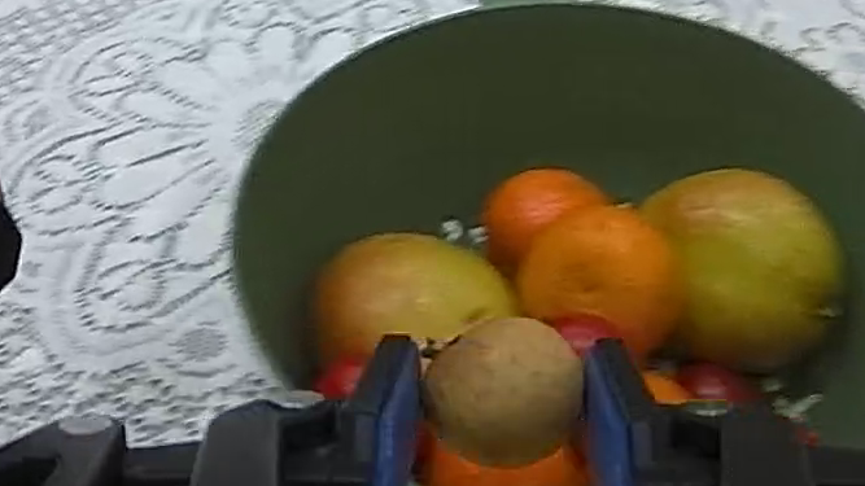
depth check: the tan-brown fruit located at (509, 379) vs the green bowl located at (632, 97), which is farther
green bowl
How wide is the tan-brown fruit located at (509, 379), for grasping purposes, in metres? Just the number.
0.024
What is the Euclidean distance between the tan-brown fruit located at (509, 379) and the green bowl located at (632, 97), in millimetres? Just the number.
211
